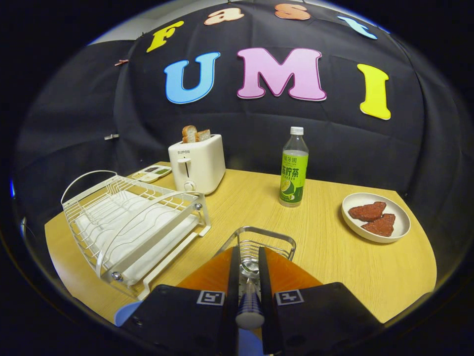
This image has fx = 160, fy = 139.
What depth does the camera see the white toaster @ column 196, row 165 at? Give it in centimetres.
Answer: 39.3 centimetres, roughly.
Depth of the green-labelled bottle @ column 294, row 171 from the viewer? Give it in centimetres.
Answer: Estimated at 34.4 centimetres.
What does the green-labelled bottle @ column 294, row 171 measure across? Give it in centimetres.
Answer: About 5.7 centimetres across.
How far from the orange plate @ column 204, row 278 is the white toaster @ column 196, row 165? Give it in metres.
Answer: About 0.349 metres apart.
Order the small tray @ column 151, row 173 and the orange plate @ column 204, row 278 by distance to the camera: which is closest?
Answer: It's the orange plate.
